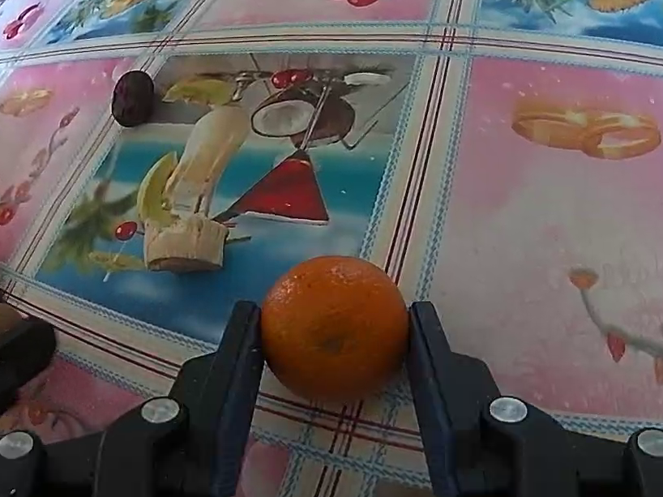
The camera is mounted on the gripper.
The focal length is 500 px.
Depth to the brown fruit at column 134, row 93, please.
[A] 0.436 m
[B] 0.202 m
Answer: B
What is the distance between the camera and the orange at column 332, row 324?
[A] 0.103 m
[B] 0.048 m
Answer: A
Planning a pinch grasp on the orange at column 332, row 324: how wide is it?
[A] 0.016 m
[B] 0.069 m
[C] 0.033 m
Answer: C
